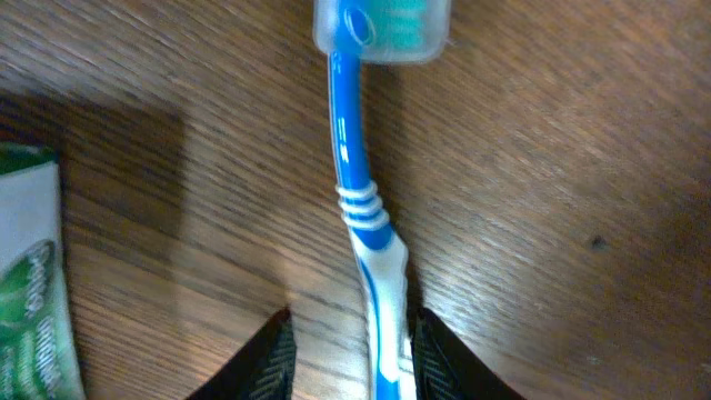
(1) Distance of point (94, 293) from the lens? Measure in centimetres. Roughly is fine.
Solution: 9
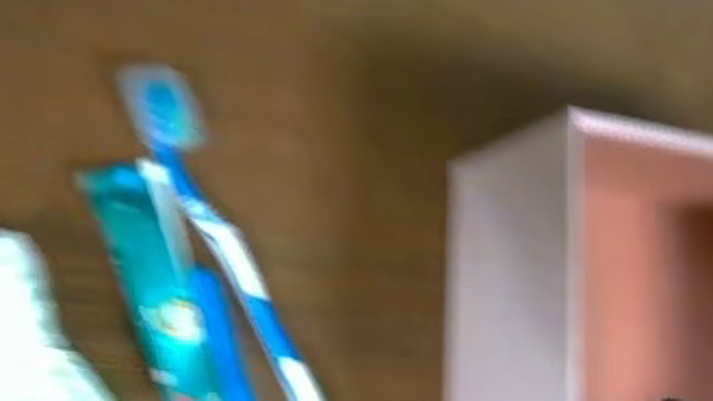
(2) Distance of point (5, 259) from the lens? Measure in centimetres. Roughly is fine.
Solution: 25
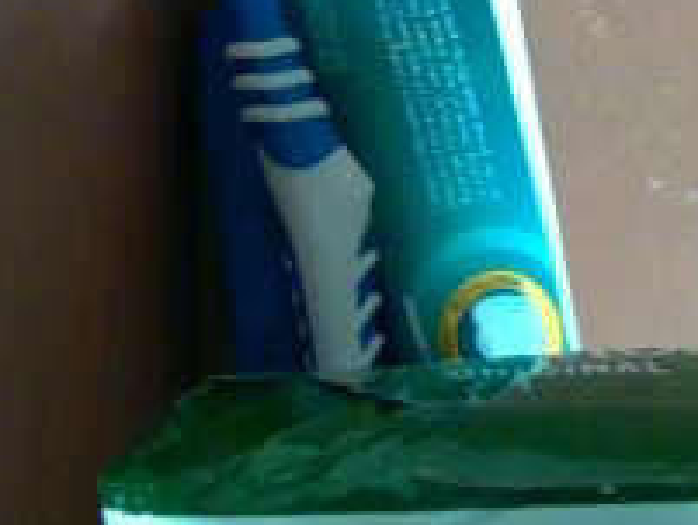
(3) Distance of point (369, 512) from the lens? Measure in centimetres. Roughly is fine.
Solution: 6
